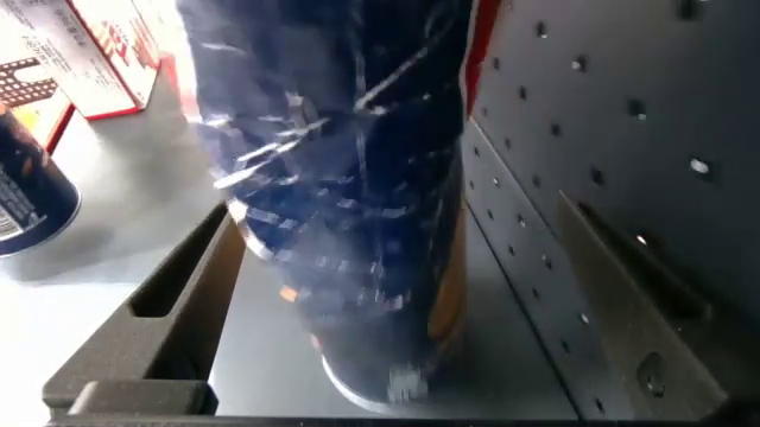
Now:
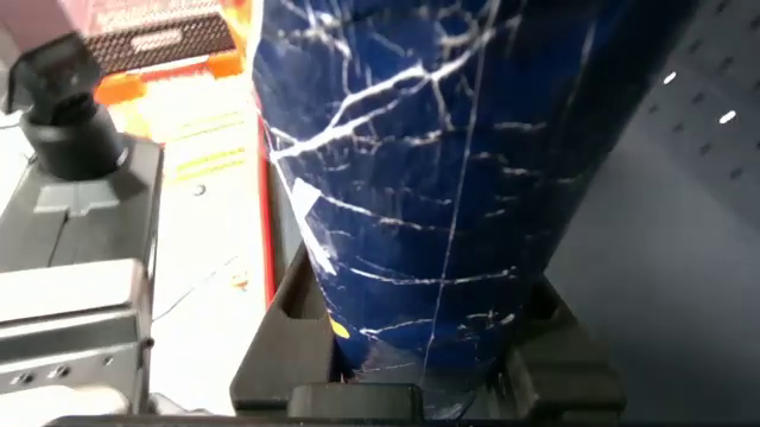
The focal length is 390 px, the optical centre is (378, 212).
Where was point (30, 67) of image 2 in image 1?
out of view
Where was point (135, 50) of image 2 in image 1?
[20, 82]
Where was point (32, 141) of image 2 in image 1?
out of view
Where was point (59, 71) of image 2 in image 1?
out of view
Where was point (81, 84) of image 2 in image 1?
out of view
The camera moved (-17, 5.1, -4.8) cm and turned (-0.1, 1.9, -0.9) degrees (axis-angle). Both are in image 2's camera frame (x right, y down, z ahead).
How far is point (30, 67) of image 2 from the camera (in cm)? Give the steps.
Same point in image 1: out of view, so can't triangulate
Estimated depth ≈ 34.4 cm
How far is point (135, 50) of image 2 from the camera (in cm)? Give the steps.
Same point in image 1: (20, 82)
Lens distortion: small
Without the rotation = (20, 82) rotated by (0.1, -1.9, 0.9) degrees = (-3, 71)
Parallax in x = -3 − 135 = -138 px
Pixels from centre = -3 − 378 = -381 px
Depth = (focal length × move right − pixels from centre × move ahead) ÷ parallax = (390 × (-17) − (-381) × (-4.8)) ÷ (-138) = (-6630 − 1828.8) ÷ (-138) = -8458.8 ÷ (-138) = 61.3 cm
